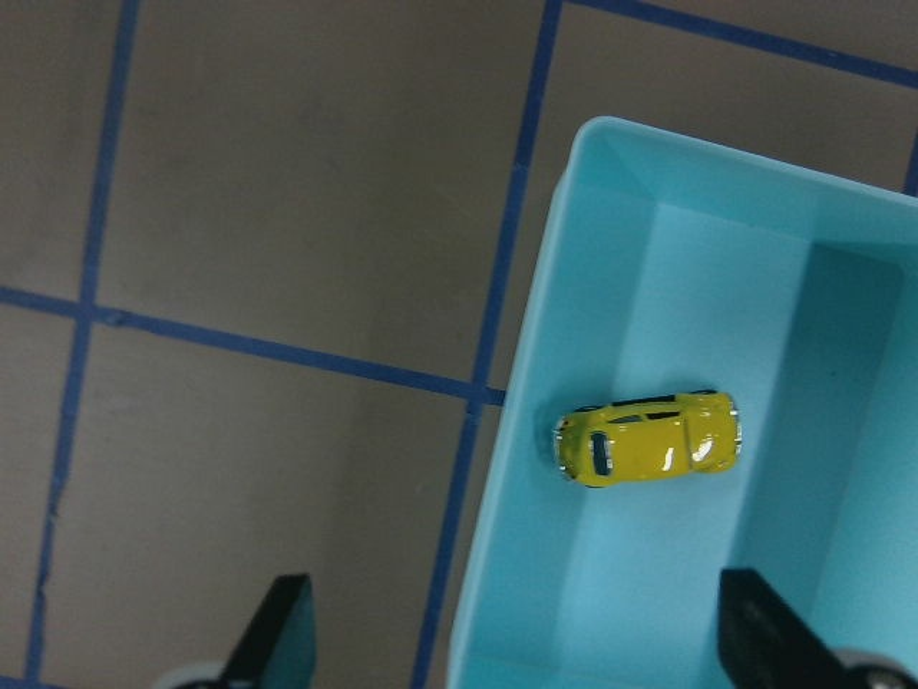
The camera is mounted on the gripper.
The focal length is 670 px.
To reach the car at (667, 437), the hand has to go right.
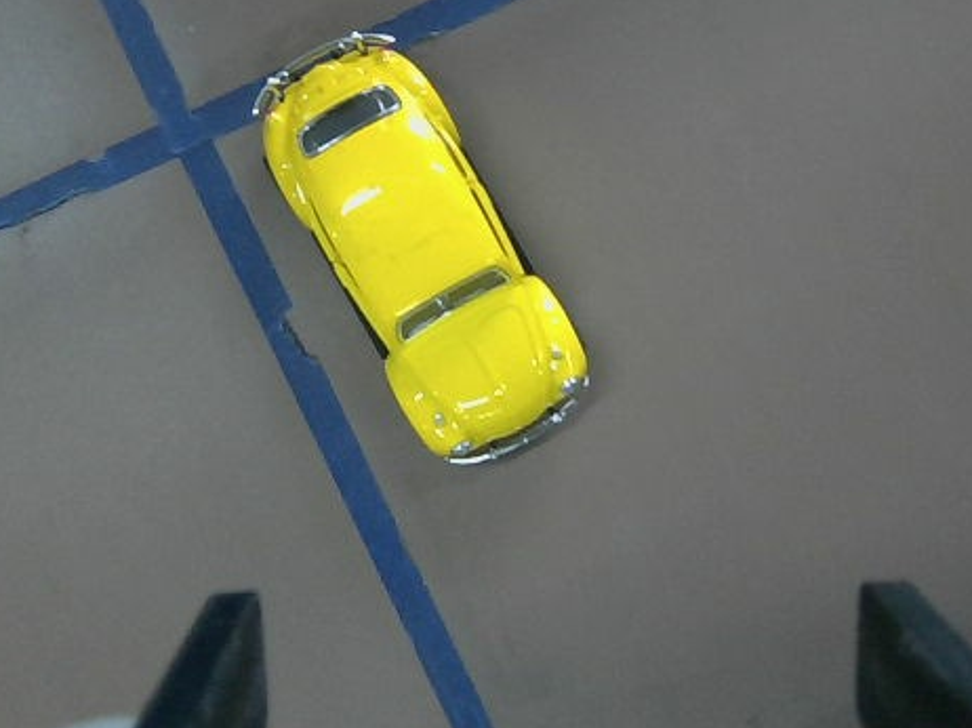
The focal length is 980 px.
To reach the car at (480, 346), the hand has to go left.
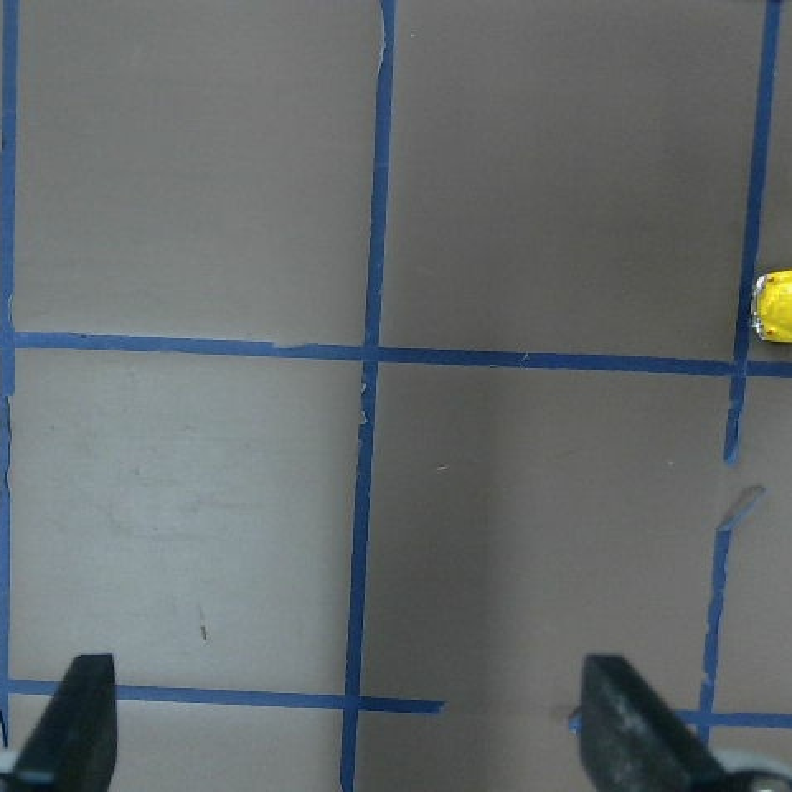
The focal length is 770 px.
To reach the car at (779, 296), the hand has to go right.
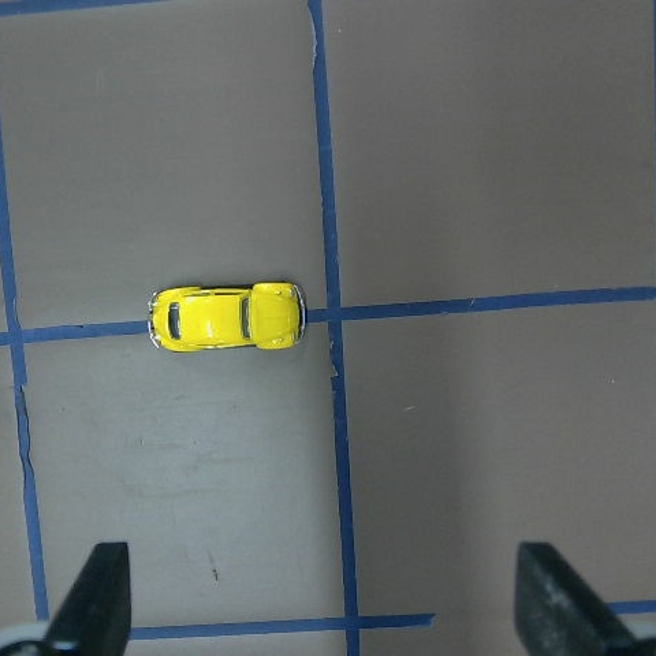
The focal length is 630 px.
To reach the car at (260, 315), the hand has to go left.
